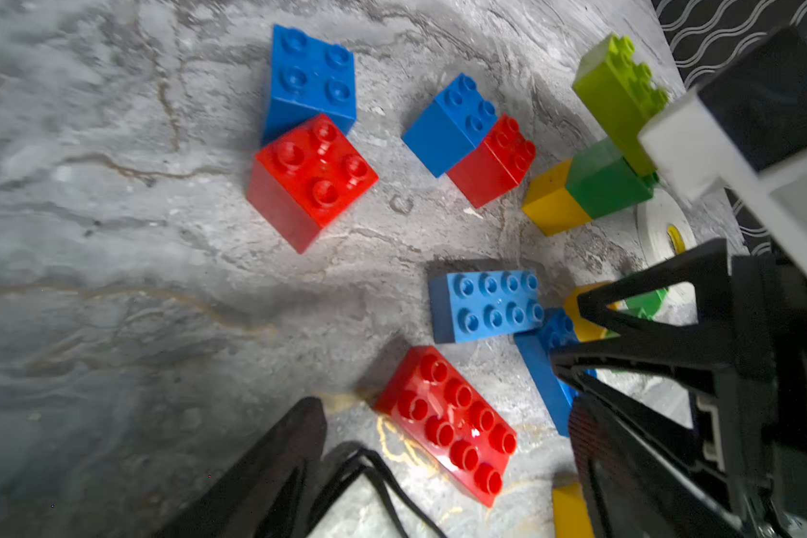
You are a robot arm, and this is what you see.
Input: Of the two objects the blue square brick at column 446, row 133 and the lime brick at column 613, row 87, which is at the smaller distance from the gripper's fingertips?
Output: the blue square brick
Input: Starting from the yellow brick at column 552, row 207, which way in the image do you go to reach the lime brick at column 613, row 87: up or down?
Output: up
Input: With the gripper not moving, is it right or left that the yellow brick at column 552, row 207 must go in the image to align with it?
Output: left
